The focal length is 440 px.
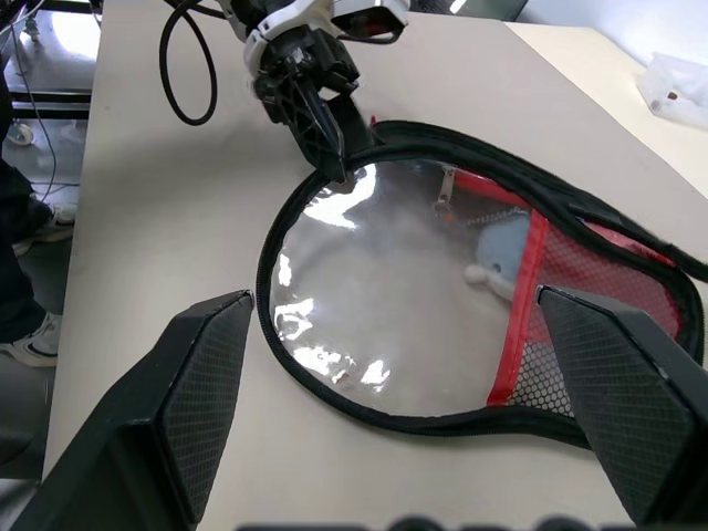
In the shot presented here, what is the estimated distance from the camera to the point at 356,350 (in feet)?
0.88

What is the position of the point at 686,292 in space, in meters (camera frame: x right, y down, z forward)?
(0.198, 0.016, 0.251)

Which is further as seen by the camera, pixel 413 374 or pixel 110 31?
pixel 110 31

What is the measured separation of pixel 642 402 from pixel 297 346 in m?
0.21

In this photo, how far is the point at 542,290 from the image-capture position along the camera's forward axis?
10.7 centimetres

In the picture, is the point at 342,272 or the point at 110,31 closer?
the point at 342,272

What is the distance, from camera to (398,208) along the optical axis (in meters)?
0.34

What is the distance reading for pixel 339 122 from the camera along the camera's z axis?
0.29 m

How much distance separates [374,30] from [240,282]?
0.19m

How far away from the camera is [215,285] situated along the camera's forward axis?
0.927 feet

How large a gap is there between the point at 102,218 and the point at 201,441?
0.28 metres

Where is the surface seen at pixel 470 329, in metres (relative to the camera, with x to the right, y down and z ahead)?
(0.083, 0.044, 0.293)

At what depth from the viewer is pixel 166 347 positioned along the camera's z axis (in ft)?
0.23

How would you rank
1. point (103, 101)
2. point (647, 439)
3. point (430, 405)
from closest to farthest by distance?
point (647, 439) < point (430, 405) < point (103, 101)

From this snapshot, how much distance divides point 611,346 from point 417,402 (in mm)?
188

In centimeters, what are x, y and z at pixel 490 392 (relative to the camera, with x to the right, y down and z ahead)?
(8.3, 7.4, 25.1)

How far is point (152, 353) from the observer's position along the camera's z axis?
7.0cm

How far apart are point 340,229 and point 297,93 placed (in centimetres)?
10.3

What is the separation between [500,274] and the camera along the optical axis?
1.042 ft

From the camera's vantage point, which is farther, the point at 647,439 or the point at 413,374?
the point at 413,374

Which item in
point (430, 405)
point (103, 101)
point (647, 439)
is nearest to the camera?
point (647, 439)

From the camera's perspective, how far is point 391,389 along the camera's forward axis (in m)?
0.26

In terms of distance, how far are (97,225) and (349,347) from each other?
0.632 ft
